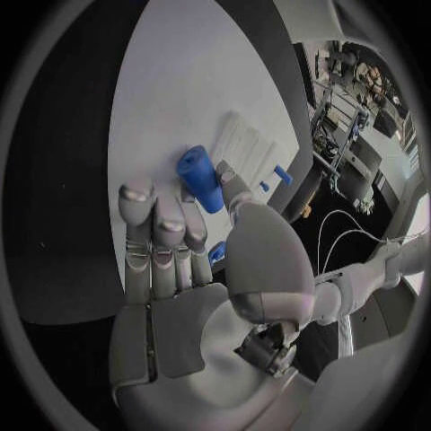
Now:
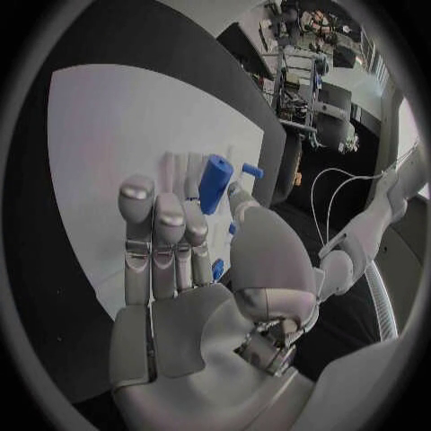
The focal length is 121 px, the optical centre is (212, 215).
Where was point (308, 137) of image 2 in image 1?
[329, 178]
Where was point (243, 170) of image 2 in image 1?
[275, 170]
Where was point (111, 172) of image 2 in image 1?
[182, 92]
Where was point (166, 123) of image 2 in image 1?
[241, 86]
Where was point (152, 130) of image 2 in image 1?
[229, 84]
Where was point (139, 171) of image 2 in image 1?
[205, 110]
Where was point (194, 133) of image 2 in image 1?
[255, 110]
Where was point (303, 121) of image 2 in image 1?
[329, 161]
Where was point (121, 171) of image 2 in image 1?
[191, 97]
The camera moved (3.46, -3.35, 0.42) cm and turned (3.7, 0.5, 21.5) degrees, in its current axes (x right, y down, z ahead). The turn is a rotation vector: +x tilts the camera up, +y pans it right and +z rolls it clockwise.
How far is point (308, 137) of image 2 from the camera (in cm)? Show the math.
Same point in image 1: (329, 178)
Lens distortion: too large to triangulate
Depth by eye ≈ 99.3 cm
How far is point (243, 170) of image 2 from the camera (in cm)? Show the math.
Same point in image 1: (275, 170)
Lens distortion: too large to triangulate
Depth by eye ≈ 23.5 cm
